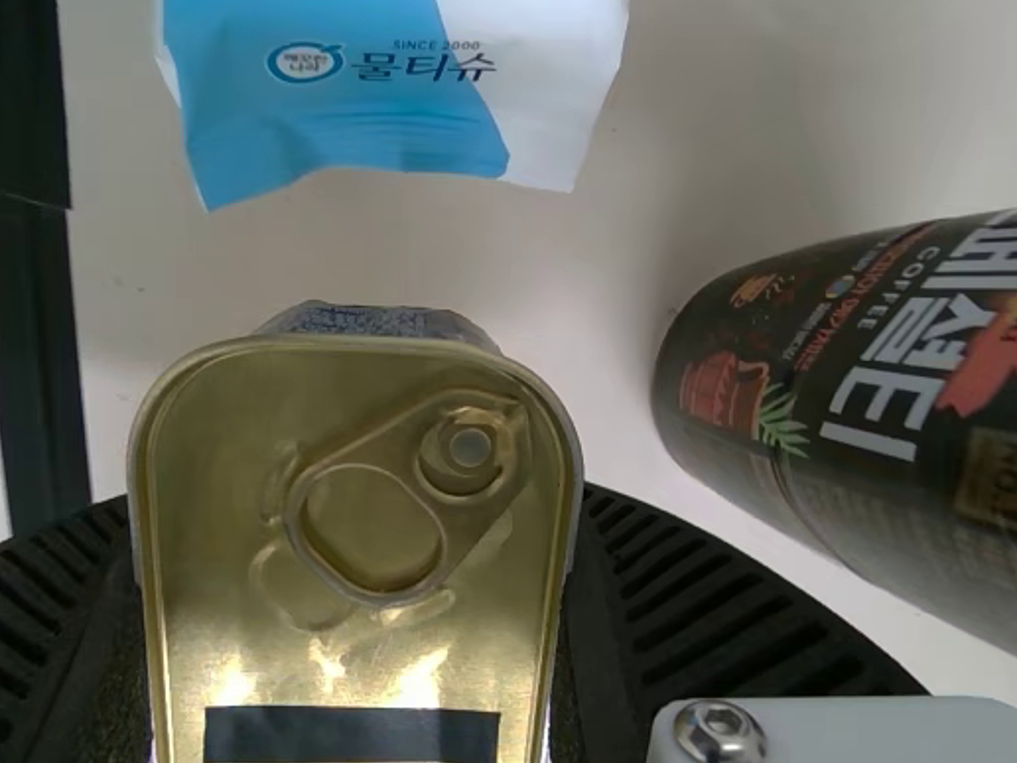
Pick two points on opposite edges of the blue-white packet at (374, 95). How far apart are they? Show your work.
True span ≈ 7.9 cm
Endpoints: (174, 95), (604, 95)
Span in pixels = 604 - 174 = 430 px
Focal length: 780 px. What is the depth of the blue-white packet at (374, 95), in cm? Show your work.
Depth = focal length * true span / span in pixels = 780 * 7.9 / 430 = 14.3 cm
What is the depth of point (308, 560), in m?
0.097
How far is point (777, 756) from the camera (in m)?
0.061
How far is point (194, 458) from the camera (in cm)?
9.4
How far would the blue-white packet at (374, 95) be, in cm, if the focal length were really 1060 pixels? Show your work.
Depth = focal length * true span / span in pixels = 1060 * 7.9 / 430 = 19.5 cm
